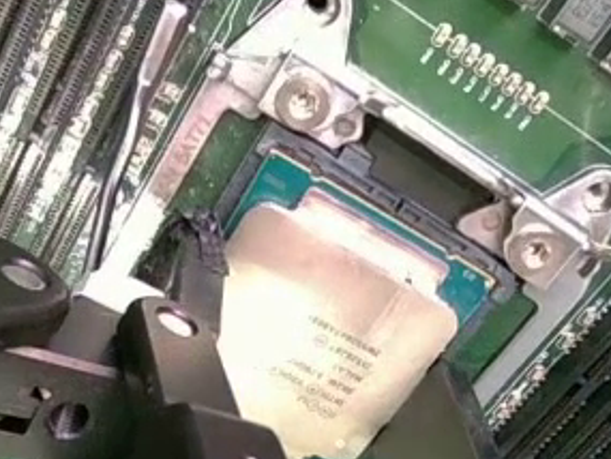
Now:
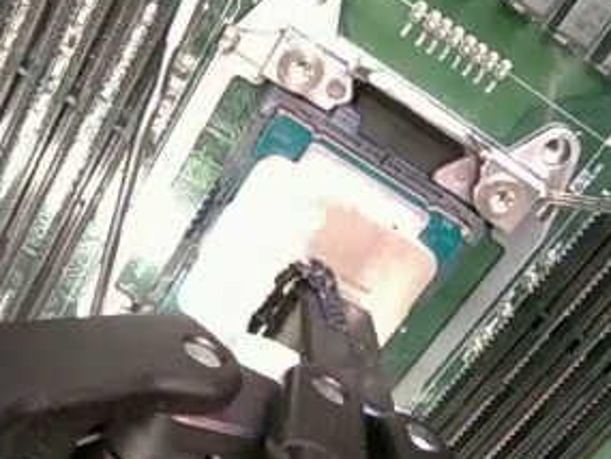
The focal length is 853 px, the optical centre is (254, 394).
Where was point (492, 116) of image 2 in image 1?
[525, 157]
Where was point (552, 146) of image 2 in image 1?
[594, 191]
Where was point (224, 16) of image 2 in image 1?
[213, 39]
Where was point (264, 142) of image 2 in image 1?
[255, 187]
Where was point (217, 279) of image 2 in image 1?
hidden
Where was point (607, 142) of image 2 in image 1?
out of view
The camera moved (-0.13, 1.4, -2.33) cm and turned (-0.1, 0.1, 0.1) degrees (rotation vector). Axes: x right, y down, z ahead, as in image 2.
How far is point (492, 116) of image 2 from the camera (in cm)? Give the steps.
Match in image 1: (525, 157)
Lens distortion: small
Corrected for the turn = (525, 157) rotated by (0.1, -0.1, -0.1) degrees = (523, 155)
Parallax in y = 155 - 116 = 39 px
Pixels from centre = 155 - 394 = -239 px
Depth = (focal length · move down - pixels from centre · move ahead) / parallax = (853 · 1.4 - (-239) · (-2.33)) / 39 = (1194.2 - 556.87) / 39 = 637.33 / 39 = 16.3 cm
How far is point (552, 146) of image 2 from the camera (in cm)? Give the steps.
Match in image 1: (594, 191)
Lens distortion: small
Corrected for the turn = (594, 191) rotated by (0.1, -0.1, -0.1) degrees = (592, 189)
Parallax in y = 189 - 146 = 43 px
Pixels from centre = 189 - 394 = -205 px
Depth = (focal length · move down - pixels from centre · move ahead) / parallax = (853 · 1.4 - (-205) · (-2.33)) / 43 = (1194.2 - 477.65) / 43 = 716.55 / 43 = 16.7 cm
